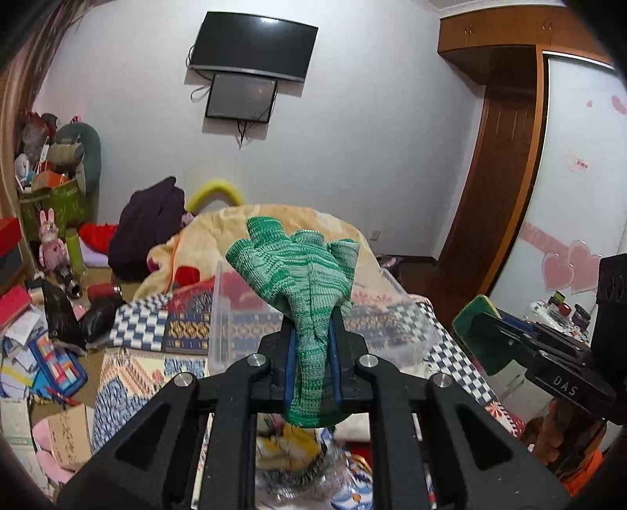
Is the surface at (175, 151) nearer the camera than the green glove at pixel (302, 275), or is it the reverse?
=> green glove at pixel (302, 275)
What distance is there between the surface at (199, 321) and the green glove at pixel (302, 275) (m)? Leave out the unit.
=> 0.251
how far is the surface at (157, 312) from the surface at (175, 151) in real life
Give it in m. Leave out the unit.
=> 1.356
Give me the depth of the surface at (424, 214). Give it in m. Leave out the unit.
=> 2.086
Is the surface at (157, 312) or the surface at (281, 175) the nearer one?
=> surface at (157, 312)
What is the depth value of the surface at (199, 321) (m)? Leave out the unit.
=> 0.296
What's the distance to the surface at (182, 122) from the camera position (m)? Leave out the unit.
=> 1.162
